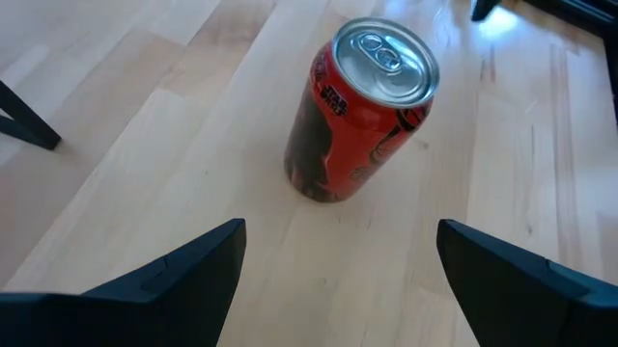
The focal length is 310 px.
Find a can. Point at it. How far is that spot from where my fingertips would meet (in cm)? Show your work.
Where the fingertips would meet: pixel (340, 231), depth ≈ 11.0 cm
Can: pixel (374, 73), depth ≈ 14.8 cm
Forward = object depth − fingertip depth = 14.8 − 11.0 = 3.8 cm
Right of the fingertips ≈ 2.0 cm
Down from the fingertips ≈ -6.8 cm
Distance = √(forward² + right² + down²) = √(3.8² + 2.0² + (-6.8)²) = 8.0 cm
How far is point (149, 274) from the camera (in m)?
0.07
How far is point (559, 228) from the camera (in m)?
0.29
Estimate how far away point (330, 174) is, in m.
0.20
